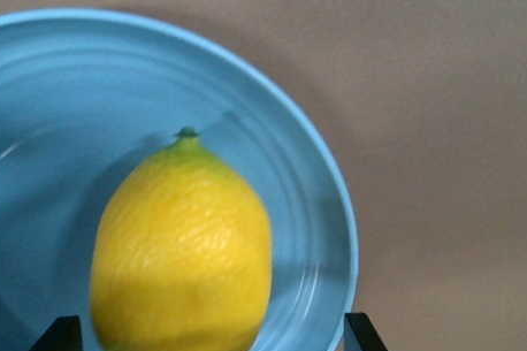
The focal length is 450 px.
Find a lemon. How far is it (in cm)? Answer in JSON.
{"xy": [180, 282], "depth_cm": 13.0}
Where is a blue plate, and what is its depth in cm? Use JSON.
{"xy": [12, 124], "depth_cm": 16.2}
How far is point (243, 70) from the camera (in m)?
0.157
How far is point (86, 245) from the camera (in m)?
0.182
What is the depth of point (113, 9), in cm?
15.8
